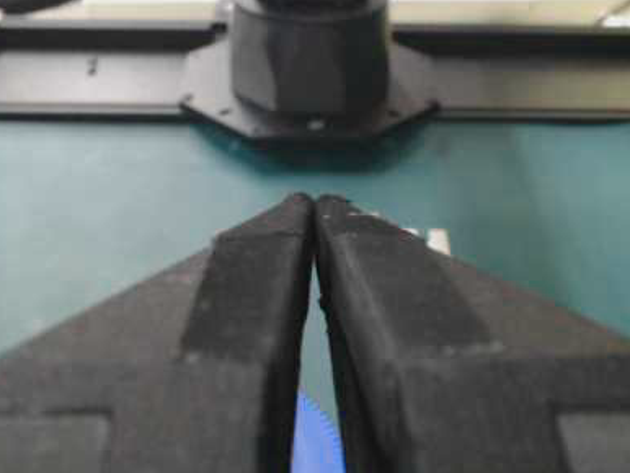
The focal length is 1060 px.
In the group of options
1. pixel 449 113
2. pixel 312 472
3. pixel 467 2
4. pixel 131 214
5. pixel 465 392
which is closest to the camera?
pixel 465 392

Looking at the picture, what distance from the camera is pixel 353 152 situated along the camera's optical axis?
2.593 feet

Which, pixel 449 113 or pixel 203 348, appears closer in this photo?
pixel 203 348

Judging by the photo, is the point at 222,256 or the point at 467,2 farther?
the point at 467,2

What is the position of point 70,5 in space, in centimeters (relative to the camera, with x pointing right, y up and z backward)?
(-40.5, 38.3, -174.6)

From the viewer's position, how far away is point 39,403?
0.282 feet

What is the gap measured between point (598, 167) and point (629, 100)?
0.389 ft

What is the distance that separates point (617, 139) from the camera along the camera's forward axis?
0.809 metres

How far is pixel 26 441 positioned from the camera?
81 millimetres

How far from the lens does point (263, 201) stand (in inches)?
28.75

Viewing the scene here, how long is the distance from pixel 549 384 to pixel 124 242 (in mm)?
616

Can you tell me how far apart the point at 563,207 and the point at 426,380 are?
65.4 centimetres

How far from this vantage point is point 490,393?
8.8 cm

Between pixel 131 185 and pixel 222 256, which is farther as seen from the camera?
pixel 131 185

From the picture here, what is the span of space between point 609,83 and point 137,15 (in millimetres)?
479

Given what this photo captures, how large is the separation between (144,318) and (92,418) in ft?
0.069

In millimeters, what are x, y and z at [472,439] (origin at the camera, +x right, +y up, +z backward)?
(12, -16, -82)

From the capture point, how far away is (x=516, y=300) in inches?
4.29

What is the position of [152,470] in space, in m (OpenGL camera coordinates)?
(-0.012, -0.017, -0.079)

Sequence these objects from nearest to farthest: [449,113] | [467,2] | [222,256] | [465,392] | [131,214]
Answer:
[465,392], [222,256], [131,214], [449,113], [467,2]

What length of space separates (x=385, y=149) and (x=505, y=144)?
9.1 cm

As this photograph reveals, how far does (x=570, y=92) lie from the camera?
874 mm

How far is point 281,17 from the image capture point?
0.748m
